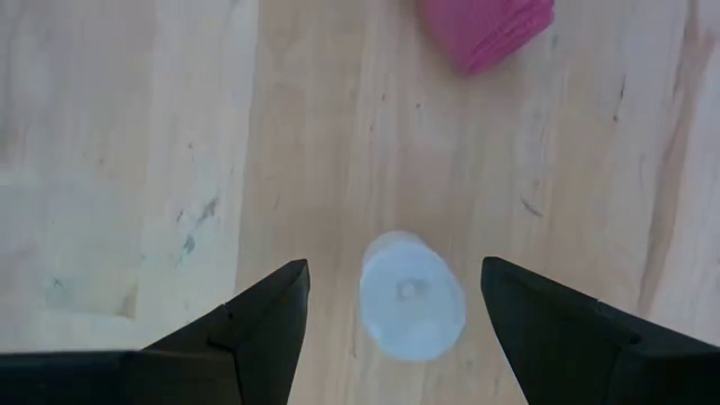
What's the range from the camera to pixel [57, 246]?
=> About 0.168 m.
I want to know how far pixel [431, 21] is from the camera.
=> About 0.146 m.
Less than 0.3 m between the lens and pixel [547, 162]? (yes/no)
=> Yes.
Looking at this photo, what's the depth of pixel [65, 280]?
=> About 0.169 m.
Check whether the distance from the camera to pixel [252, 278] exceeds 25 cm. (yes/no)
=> No.
